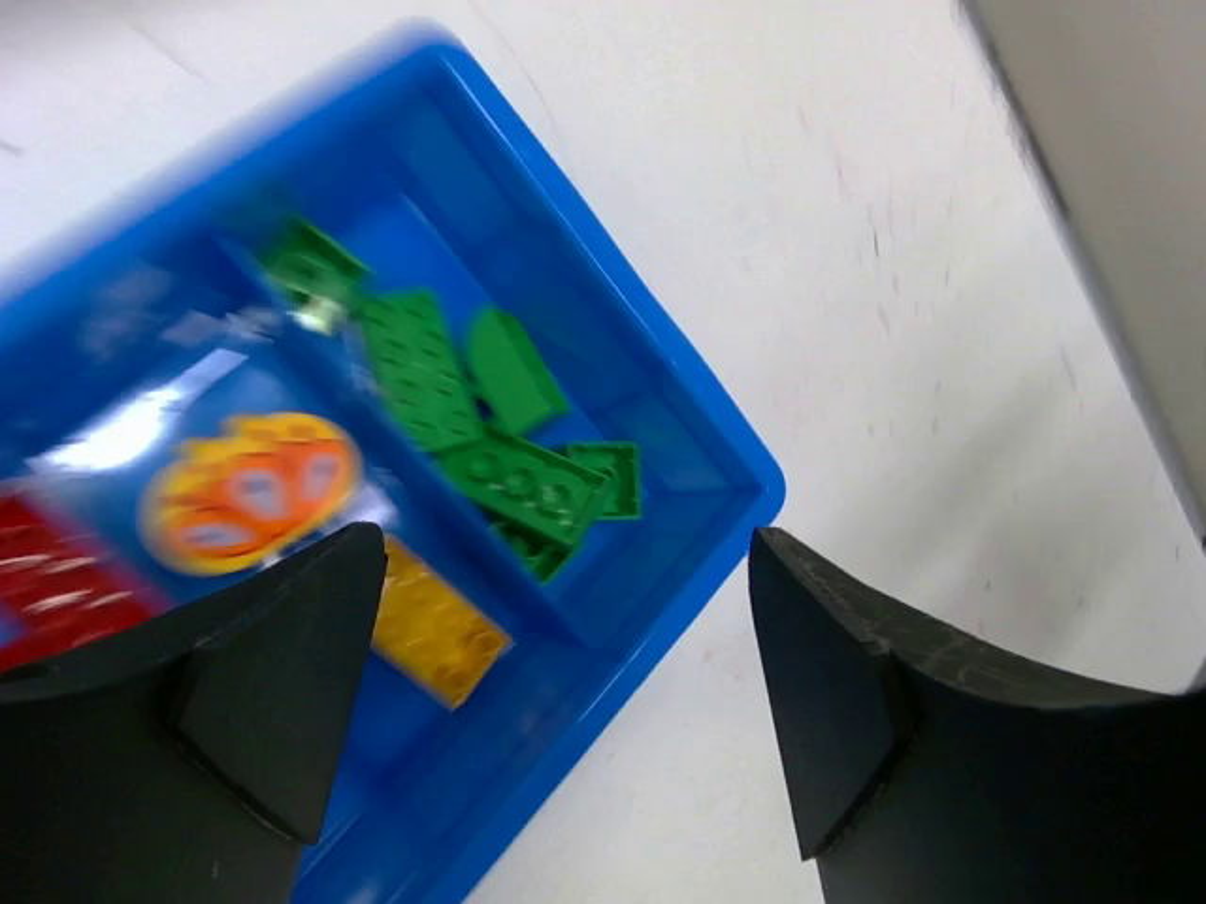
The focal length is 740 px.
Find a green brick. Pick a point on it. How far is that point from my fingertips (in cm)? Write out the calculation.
Where the fingertips would meet: at (561, 542), depth ≈ 14.9 cm
Green brick: at (411, 356), depth ≈ 27.8 cm
Forward = object depth - fingertip depth = 27.8 - 14.9 = 12.9 cm
Right of the fingertips ≈ -6.1 cm
Down from the fingertips ≈ -5.5 cm
Total distance = sqrt(forward^2 + right^2 + down^2) = sqrt(12.9^2 + (-6.1)^2 + (-5.5)^2) = 15.3 cm
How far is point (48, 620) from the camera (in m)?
0.21
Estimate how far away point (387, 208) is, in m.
0.29
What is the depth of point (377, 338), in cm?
27.4
